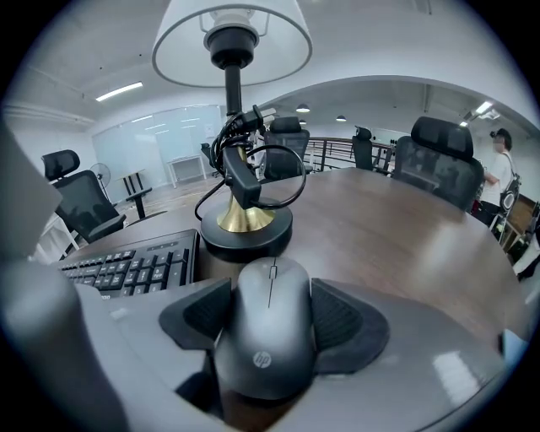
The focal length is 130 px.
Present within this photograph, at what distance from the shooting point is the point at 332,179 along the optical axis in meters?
0.420

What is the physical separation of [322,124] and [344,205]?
7.648 m

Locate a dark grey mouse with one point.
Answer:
[267,341]

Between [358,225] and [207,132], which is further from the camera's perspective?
[207,132]

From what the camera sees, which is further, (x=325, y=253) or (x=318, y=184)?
(x=318, y=184)

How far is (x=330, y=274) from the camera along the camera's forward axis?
0.429ft

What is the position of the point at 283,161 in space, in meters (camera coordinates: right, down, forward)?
(0.162, -0.642, 1.418)

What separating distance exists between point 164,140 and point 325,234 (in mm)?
5227

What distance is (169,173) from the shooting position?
3.600 m

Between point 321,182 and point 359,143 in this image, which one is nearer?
point 321,182

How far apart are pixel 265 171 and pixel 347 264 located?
1.578 metres

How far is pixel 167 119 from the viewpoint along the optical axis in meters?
2.842

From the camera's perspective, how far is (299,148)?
128.6 cm

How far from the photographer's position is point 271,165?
1504 mm

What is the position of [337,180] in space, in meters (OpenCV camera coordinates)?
(0.231, -0.122, 0.402)

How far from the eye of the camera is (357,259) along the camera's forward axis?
0.466ft

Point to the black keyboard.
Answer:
(134, 268)

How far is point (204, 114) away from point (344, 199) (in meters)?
5.292

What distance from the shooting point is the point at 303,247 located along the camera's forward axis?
0.555 feet
